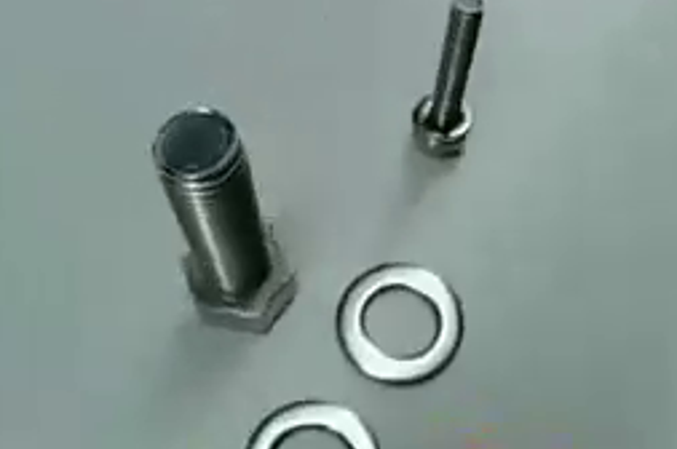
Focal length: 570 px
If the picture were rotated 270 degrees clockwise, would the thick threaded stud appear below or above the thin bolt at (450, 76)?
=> below
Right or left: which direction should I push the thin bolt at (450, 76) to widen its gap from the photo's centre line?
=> right
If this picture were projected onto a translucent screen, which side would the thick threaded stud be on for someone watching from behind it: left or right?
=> right
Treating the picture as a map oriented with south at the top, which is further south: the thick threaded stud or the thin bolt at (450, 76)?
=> the thin bolt
